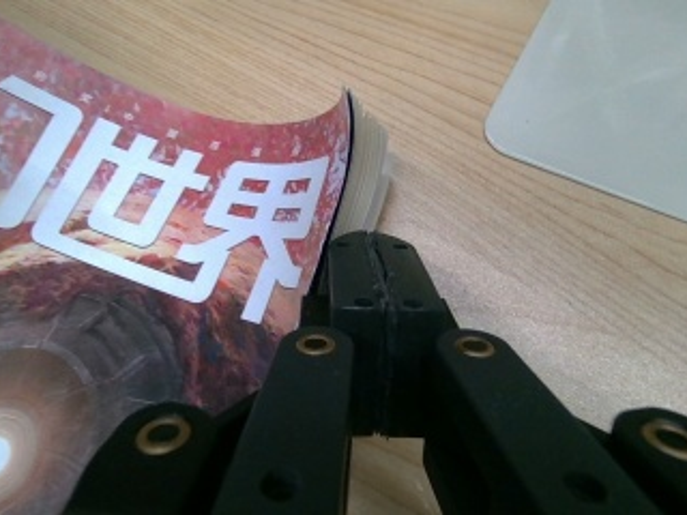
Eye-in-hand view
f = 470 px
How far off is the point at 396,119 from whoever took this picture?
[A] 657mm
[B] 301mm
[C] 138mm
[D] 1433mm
[C] 138mm
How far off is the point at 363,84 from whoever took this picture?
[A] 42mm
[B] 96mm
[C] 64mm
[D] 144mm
[D] 144mm
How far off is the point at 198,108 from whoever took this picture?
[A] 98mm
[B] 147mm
[B] 147mm
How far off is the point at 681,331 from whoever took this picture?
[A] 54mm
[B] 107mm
[B] 107mm
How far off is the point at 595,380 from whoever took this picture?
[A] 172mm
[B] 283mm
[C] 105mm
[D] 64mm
[C] 105mm
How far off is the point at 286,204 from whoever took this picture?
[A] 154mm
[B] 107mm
[B] 107mm
